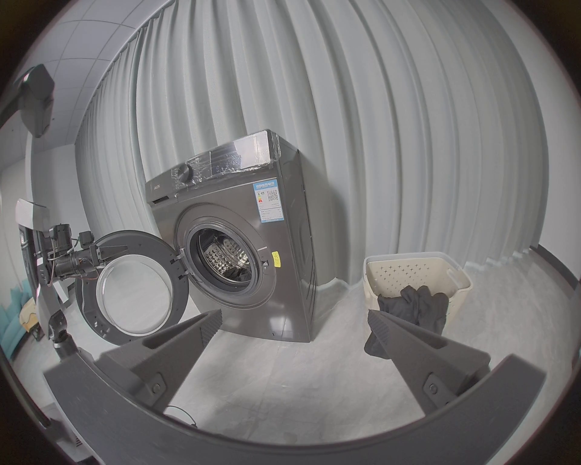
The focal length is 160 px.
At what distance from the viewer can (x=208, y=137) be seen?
0.826m

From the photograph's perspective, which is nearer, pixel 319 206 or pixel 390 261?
pixel 390 261

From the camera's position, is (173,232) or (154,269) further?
(173,232)

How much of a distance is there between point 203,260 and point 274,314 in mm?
393

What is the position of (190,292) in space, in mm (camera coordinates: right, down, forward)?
(-507, 305, 679)

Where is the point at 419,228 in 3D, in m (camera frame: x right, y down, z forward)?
(0.708, -0.020, 0.718)

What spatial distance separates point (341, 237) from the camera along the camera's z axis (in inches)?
34.94

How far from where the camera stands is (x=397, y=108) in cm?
53.6

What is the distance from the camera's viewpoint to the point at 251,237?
47.7 centimetres

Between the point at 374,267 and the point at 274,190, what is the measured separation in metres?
0.530

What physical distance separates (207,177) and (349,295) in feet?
3.074

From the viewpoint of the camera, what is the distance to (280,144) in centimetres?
41.0

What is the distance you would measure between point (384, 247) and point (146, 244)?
44.79 inches

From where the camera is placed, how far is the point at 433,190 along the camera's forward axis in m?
0.636

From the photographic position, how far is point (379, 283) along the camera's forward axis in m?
0.645

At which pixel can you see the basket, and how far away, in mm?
(417, 273), 572 mm

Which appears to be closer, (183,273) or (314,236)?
(183,273)

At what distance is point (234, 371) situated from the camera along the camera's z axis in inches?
21.15
